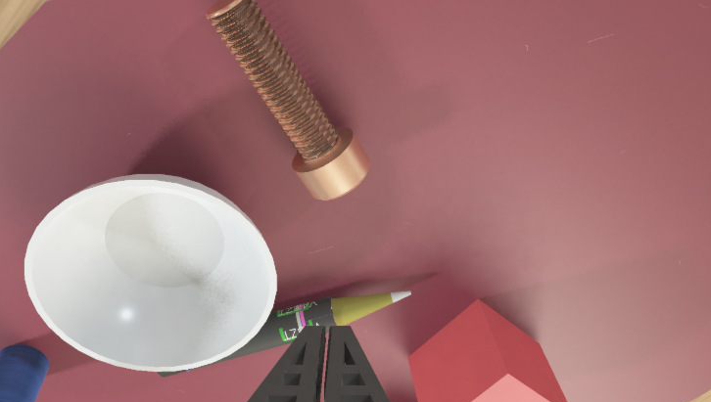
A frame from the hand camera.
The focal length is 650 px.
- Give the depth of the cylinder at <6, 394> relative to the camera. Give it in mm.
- 320mm
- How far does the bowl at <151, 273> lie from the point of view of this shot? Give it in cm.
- 32.7cm
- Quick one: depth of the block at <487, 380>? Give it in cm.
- 32.4cm
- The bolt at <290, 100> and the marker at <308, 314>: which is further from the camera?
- the marker
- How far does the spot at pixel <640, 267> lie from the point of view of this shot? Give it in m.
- 0.364m
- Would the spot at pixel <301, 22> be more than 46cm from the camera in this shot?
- no
